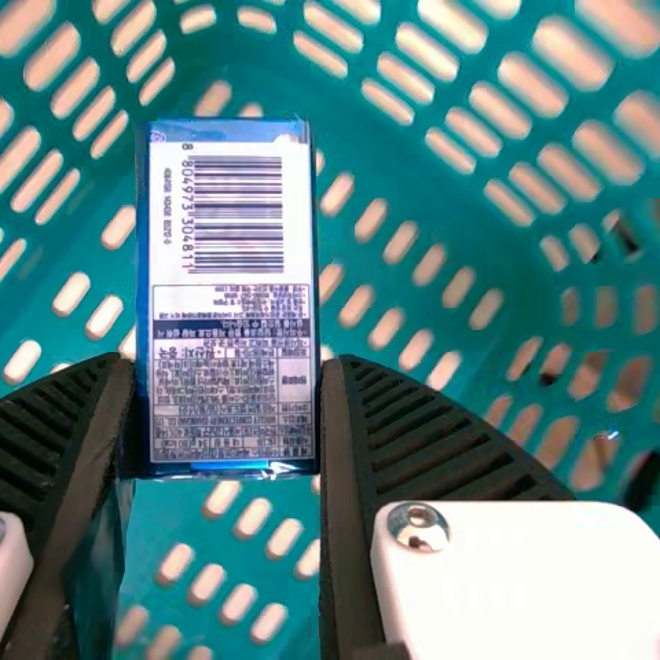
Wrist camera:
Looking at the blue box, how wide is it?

approximately 39 millimeters

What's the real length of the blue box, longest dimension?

approximately 77 millimeters

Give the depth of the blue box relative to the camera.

approximately 117 millimeters

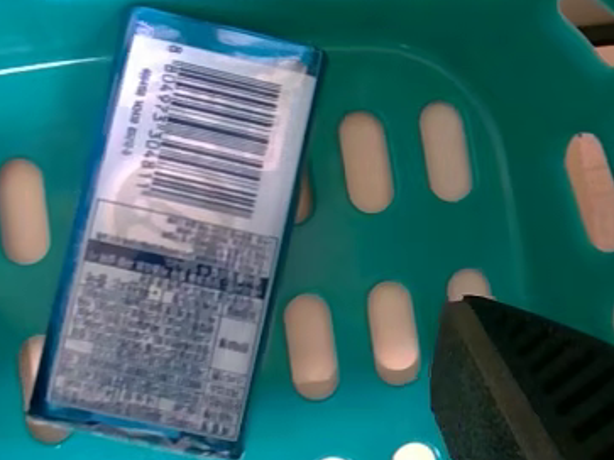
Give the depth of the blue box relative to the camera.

approximately 118 millimeters

